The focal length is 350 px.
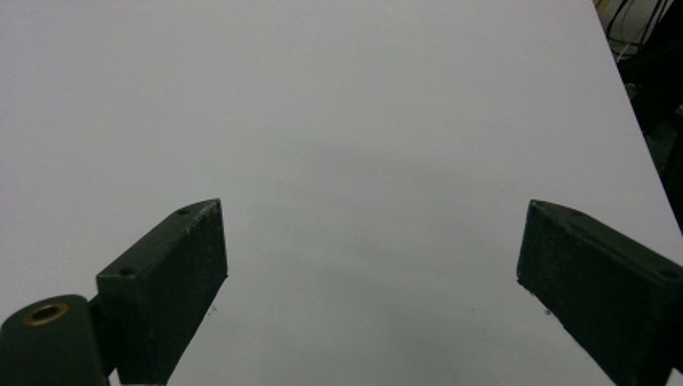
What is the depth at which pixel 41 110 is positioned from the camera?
188 millimetres

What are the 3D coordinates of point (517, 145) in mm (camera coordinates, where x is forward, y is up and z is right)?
(192, 27, 98)

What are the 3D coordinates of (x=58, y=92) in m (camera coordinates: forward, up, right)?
(0.198, 0.058, -0.160)

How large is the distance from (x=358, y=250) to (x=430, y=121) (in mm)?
94

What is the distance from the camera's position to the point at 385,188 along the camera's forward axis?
6.66 inches

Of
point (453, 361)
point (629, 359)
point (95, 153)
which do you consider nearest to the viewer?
point (629, 359)

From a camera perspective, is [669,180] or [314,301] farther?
[669,180]

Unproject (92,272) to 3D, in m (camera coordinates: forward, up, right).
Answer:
(0.136, -0.031, -0.097)

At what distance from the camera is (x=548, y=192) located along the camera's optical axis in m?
0.174

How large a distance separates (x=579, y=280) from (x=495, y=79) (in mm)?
183

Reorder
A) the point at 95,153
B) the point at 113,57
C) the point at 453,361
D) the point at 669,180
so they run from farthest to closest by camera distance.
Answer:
the point at 669,180, the point at 113,57, the point at 95,153, the point at 453,361

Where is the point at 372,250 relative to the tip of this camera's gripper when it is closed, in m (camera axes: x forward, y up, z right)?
(0.037, -0.016, 0.005)

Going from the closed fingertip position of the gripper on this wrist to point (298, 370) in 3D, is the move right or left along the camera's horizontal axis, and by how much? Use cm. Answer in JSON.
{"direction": "left", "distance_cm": 2.3}

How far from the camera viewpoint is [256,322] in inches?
5.05

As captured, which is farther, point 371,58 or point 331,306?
point 371,58

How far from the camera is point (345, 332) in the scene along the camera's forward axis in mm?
128

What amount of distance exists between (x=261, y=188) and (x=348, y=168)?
0.044 metres

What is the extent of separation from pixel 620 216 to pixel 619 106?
0.306 ft

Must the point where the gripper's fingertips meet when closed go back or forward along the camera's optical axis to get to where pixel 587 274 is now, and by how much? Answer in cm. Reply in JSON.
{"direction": "back", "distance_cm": 3.5}

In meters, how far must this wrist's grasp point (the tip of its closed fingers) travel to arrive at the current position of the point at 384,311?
0.043

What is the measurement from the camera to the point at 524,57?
0.812ft

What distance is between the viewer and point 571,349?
0.423ft

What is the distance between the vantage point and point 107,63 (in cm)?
21.6

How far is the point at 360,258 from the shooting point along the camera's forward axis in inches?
5.76

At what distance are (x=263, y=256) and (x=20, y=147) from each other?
0.456 feet

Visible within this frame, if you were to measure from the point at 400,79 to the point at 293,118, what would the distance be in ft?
0.250

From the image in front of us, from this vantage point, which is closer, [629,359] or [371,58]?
[629,359]
